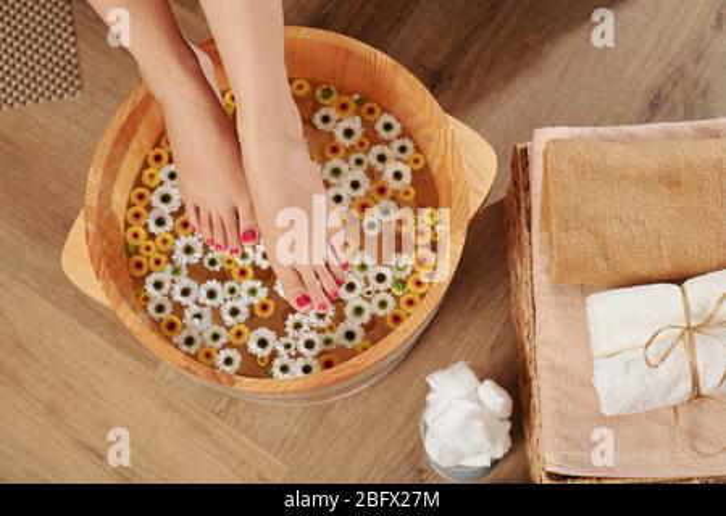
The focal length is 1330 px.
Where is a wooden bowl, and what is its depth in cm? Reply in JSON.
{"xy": [315, 66], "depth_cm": 143.4}
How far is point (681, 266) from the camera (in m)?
1.256
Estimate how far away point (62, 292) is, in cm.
152.3
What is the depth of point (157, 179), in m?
1.443
